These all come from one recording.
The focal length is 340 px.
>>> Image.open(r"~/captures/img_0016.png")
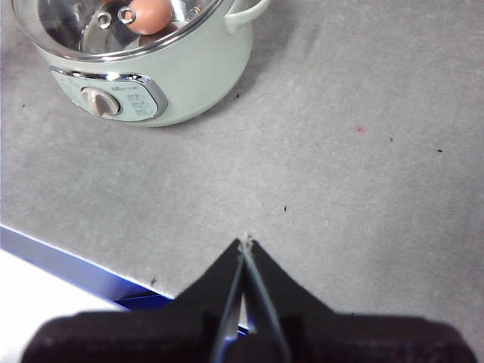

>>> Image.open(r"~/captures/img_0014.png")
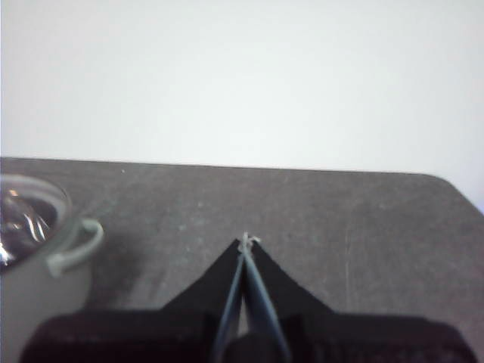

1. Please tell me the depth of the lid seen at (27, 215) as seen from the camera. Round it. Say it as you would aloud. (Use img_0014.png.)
forty-three centimetres
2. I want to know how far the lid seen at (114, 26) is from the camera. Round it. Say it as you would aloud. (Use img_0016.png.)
forty-two centimetres
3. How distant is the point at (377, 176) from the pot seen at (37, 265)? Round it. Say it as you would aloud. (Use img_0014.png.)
seventy centimetres
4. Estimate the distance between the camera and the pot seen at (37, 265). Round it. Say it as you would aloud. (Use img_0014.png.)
thirty-two centimetres
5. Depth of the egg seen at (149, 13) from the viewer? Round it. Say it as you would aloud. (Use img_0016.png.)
thirty-eight centimetres
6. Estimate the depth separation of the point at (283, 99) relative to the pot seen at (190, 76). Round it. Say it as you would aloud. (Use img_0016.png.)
eight centimetres
